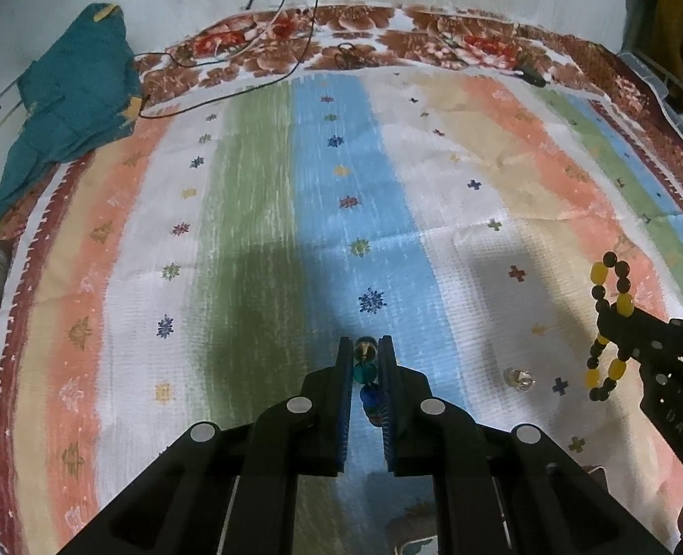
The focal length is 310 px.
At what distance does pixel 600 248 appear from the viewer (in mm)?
274

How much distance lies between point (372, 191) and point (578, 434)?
315mm

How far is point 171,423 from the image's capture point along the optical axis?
0.671 feet

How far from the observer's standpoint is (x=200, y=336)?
245 millimetres

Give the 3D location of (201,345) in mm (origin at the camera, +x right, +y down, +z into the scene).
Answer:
(-120, 58, 240)

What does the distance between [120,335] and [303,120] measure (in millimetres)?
362

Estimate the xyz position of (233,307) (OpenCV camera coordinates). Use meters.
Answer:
(-0.094, 0.027, 0.260)

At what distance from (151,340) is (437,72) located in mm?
646

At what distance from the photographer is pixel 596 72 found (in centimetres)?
54.1

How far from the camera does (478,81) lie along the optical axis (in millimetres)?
486

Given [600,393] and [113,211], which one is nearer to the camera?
[600,393]

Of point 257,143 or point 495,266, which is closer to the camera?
point 495,266

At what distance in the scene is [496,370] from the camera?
22.2 centimetres

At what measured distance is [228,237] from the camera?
0.30 meters

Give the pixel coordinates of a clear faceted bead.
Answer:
[518, 378]

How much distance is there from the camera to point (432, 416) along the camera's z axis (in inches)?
2.78

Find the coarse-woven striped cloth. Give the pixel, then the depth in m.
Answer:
(258, 191), 0.334 m

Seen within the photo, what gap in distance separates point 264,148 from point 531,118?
0.45 meters

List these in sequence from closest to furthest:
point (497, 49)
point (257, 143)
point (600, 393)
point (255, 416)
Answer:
point (600, 393)
point (255, 416)
point (257, 143)
point (497, 49)
